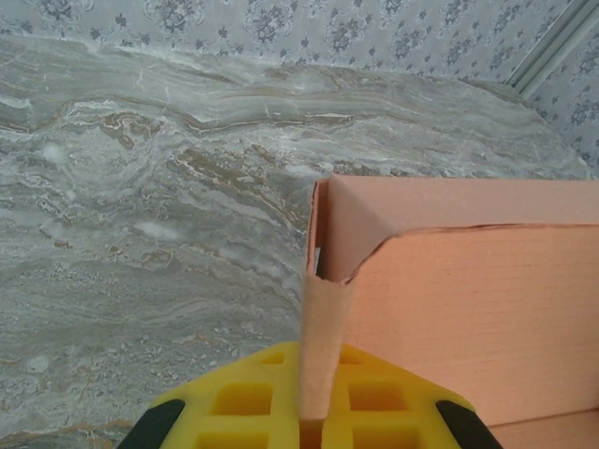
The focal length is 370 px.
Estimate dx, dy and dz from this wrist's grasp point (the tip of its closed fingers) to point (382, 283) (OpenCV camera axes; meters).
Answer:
(0.019, -0.020, 0.003)

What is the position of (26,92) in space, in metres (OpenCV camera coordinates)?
(-0.250, -0.120, 0.327)

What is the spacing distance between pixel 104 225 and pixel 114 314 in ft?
0.238

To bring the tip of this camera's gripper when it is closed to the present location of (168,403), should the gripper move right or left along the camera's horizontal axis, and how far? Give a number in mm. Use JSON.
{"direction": "left", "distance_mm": 24}

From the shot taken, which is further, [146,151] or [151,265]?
[146,151]

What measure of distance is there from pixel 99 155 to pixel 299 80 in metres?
0.268

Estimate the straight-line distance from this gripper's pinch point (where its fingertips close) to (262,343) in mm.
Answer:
178

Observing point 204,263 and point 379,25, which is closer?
point 204,263

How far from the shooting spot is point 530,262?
4.09 inches

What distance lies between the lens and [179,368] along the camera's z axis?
0.234m

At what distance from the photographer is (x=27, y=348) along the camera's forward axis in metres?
0.215

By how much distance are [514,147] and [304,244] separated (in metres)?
0.419

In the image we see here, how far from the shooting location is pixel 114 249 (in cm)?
26.7

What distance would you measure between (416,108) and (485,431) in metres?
0.535

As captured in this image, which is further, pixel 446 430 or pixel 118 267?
pixel 118 267

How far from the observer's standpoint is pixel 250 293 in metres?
0.280

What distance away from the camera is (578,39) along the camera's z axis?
0.651 metres

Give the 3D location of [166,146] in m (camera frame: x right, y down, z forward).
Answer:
(-0.128, -0.073, 0.340)

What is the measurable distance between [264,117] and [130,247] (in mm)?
213

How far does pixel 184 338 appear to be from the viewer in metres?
0.246

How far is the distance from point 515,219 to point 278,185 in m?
0.298

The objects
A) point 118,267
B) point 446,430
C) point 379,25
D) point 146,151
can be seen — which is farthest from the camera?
point 379,25

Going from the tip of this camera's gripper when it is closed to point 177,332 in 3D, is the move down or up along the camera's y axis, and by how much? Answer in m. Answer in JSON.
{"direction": "down", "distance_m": 0.038}

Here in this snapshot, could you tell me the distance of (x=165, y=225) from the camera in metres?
0.292

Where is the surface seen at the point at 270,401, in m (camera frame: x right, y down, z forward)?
(-0.007, 0.034, 0.071)

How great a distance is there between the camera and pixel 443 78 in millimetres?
622

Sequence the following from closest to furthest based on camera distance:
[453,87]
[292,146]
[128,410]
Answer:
[128,410] → [292,146] → [453,87]
